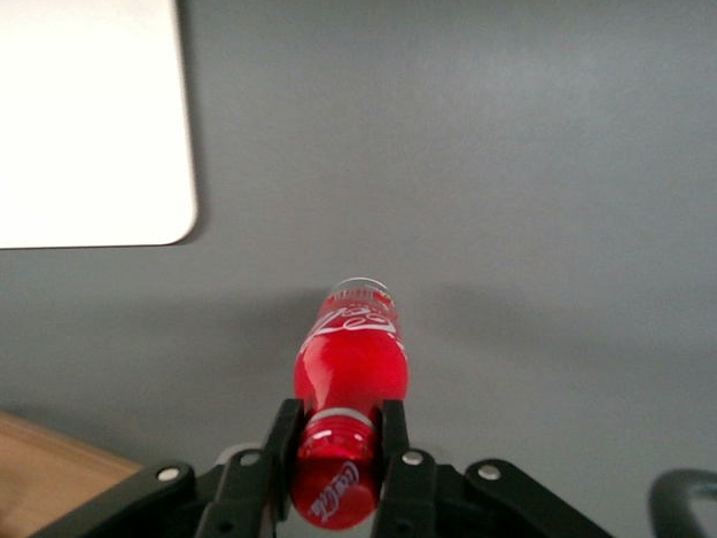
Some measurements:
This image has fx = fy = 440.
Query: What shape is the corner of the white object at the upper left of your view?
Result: Rounded
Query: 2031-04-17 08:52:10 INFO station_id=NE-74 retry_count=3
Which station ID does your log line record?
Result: The log line records station ID NE-74.
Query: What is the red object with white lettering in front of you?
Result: A Coca-Cola bottle
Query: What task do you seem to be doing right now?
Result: I seem to be gripping a Coca-Cola bottle to pick it up or put it down.
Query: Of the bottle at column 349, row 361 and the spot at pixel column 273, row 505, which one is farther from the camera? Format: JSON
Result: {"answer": "bottle at column 349, row 361"}
